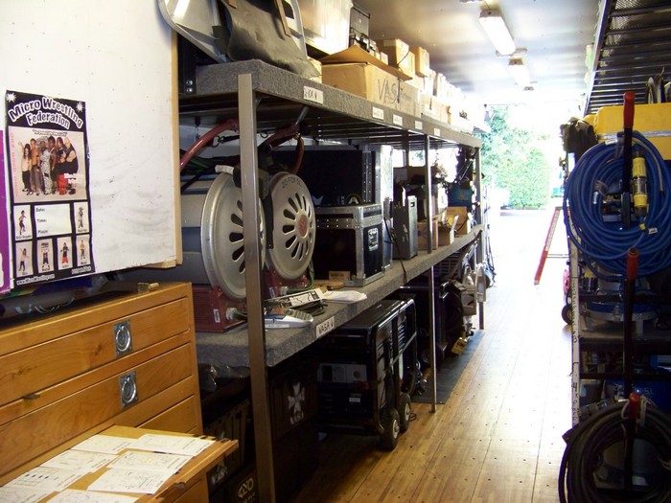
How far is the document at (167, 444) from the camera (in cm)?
172.1
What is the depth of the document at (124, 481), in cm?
151.7
